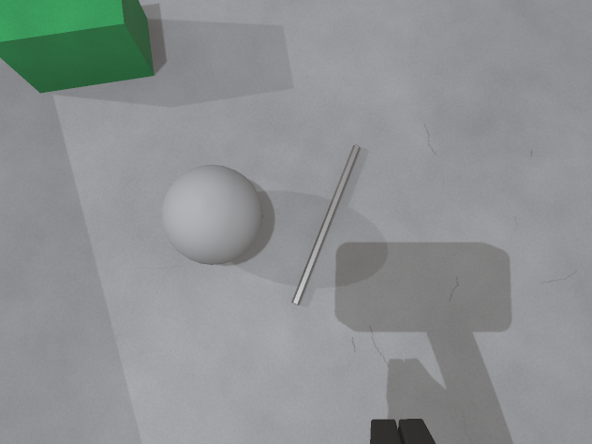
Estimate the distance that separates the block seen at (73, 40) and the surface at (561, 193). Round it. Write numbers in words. Twenty-two centimetres.
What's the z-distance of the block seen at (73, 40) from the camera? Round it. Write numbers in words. Nineteen centimetres.
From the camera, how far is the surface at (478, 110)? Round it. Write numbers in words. Twenty-two centimetres.
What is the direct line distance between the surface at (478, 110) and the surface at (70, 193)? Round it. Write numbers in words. Nineteen centimetres.
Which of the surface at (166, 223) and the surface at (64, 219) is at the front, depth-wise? The surface at (166, 223).
